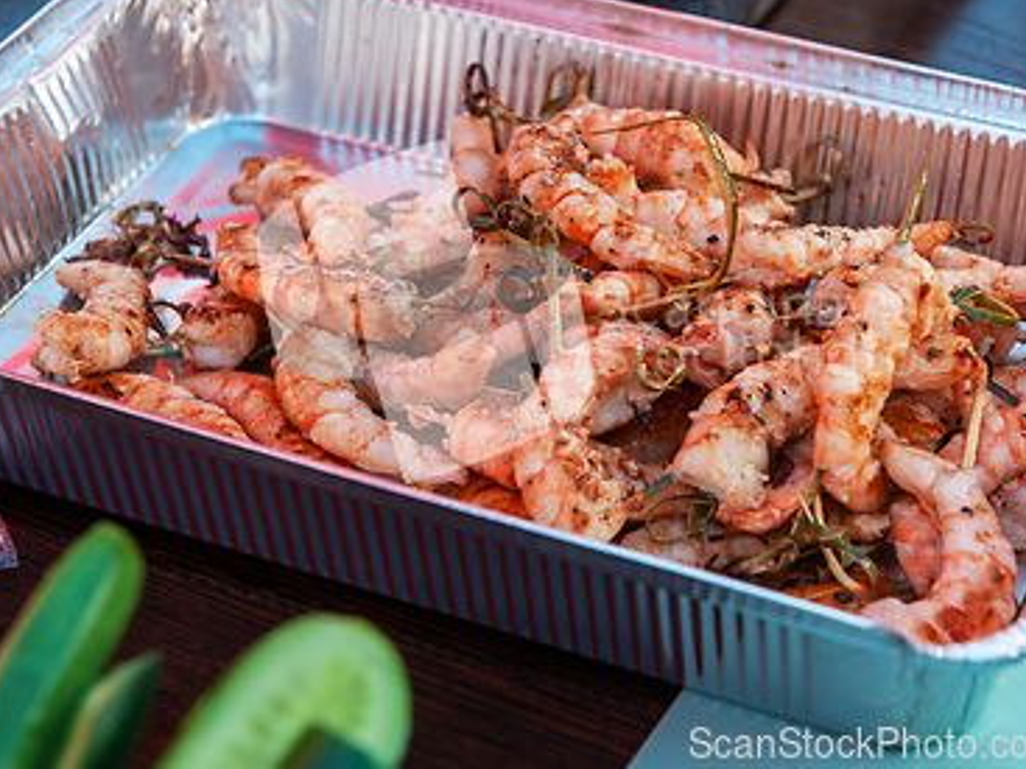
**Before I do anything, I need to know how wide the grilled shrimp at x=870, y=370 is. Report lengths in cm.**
Approximately 1.7 cm.

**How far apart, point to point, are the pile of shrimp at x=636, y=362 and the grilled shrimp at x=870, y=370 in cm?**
Approximately 6.2 cm.

